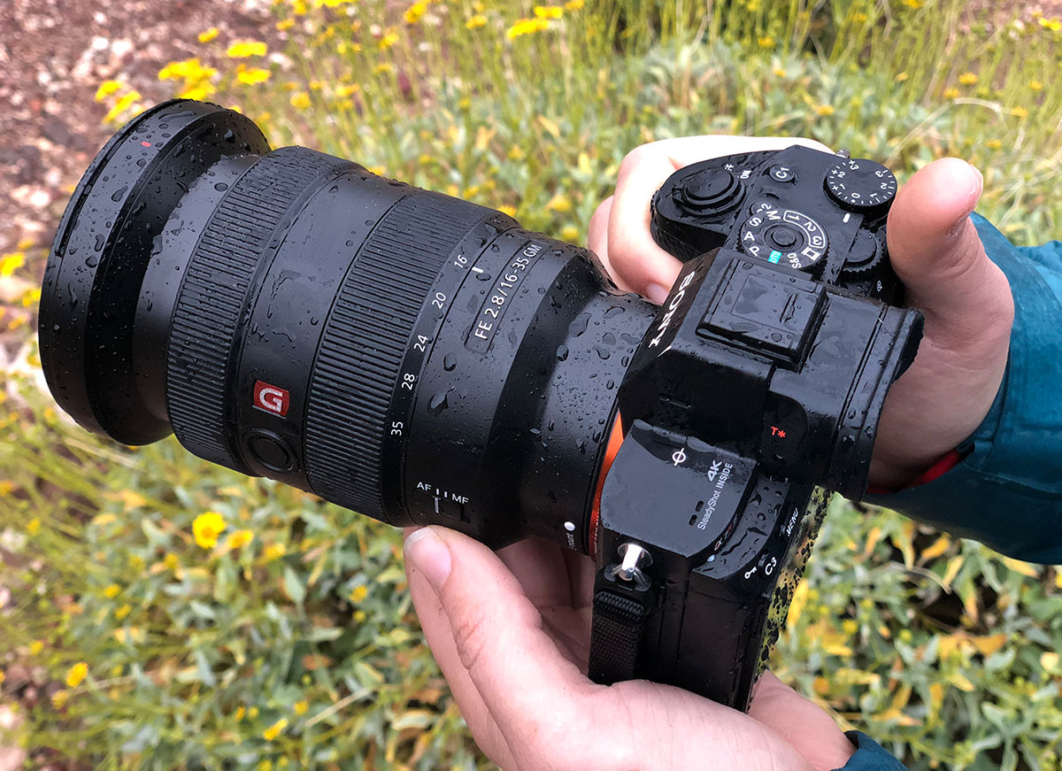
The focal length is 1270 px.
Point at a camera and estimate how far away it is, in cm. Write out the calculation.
Position in the image: (498, 361)
Endpoints: (52, 265), (867, 444)
Span in pixels = sqrt((867 - 52)**2 + (444 - 265)**2) = 834 px
True span ~ 18.0 cm
Depth = focal length * true span / span in pixels = 1270 * 18.0 / 834 = 27.4 cm
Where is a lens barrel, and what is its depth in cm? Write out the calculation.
Position in the image: (333, 329)
Endpoints: (57, 235), (612, 423)
Span in pixels = sqrt((612 - 57)**2 + (423 - 235)**2) = 586 px
True span ~ 12.9 cm
Depth = focal length * true span / span in pixels = 1270 * 12.9 / 586 = 28.0 cm
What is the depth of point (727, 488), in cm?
24.2
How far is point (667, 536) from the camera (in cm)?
23.8
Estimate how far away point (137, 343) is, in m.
0.287
